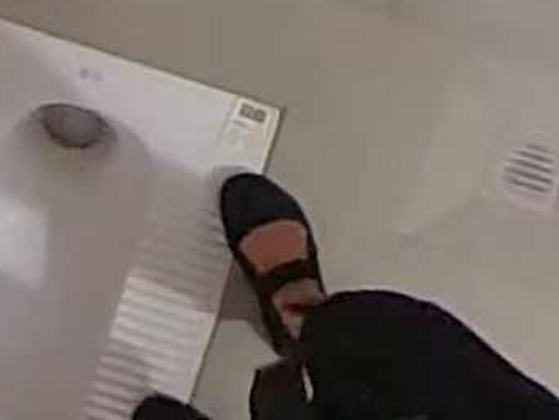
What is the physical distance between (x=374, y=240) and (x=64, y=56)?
415 mm

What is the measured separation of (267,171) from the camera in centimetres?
132.0

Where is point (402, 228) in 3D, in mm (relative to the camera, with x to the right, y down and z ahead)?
(137, 21, 1346)

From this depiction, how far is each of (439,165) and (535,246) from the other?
0.148m

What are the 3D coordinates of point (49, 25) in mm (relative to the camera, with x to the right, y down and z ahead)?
(-280, -227, 1373)

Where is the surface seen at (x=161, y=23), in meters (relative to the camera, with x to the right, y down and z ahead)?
(-0.138, -0.220, 1.341)

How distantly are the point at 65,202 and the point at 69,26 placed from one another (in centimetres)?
21.6

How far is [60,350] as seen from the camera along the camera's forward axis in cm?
137.6

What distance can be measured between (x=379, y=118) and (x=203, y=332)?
0.316 m

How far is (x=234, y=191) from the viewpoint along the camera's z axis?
130.5cm

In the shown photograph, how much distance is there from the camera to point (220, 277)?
1318 mm

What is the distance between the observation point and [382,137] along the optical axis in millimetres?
1333

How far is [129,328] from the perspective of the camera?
130.5 cm

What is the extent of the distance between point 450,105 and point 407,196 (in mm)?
115

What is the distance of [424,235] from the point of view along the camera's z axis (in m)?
1.355

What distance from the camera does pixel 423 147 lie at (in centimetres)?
134.6

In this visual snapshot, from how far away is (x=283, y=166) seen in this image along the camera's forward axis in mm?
1317

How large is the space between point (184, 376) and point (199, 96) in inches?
12.63
